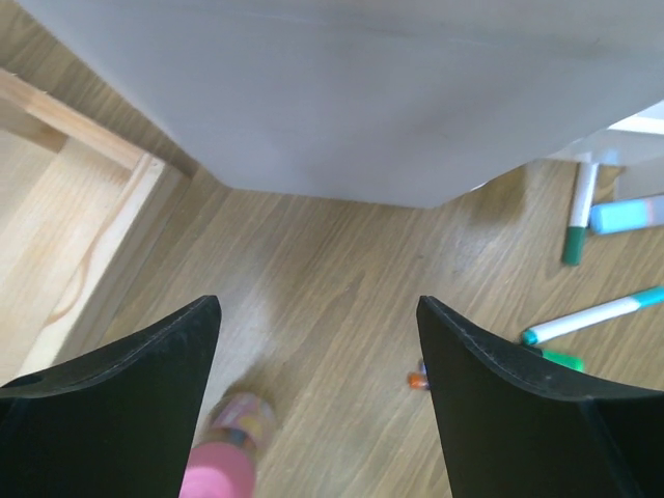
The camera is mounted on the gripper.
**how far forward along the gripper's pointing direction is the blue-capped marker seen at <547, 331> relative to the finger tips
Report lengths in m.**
0.07 m

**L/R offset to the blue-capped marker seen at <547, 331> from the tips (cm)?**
right by 17 cm

